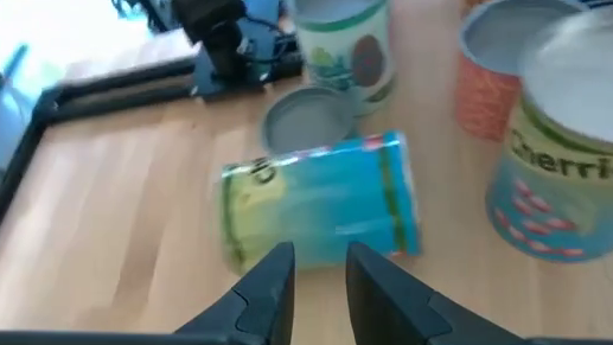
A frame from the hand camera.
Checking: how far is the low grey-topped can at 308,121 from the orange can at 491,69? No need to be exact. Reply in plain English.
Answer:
The orange can at 491,69 lies at a distance from the low grey-topped can at 308,121 of about 11 centimeters.
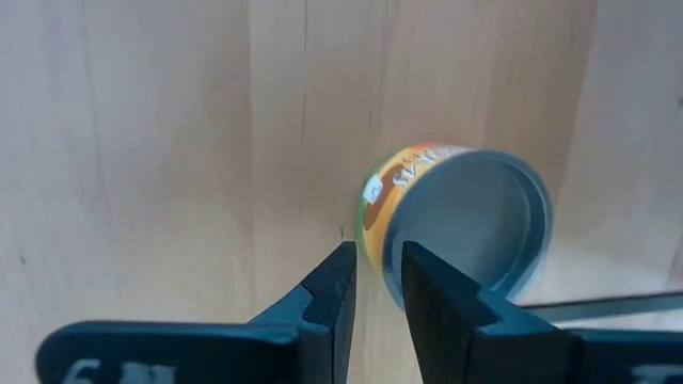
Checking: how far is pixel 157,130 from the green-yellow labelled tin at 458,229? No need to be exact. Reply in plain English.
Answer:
The green-yellow labelled tin at 458,229 lies at a distance from pixel 157,130 of about 11 centimeters.
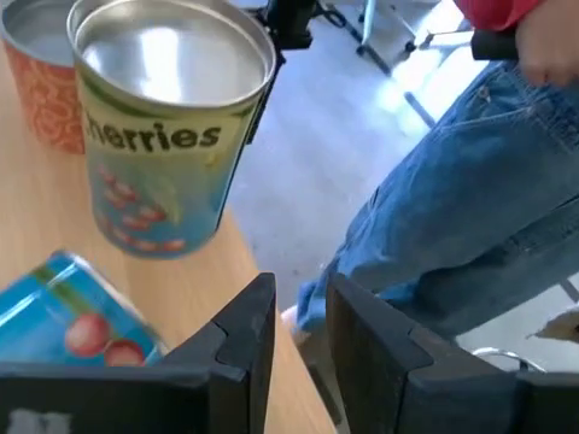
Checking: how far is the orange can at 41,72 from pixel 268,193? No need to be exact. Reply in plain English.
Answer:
Pixel 268,193 lies at a distance from the orange can at 41,72 of about 126 centimeters.
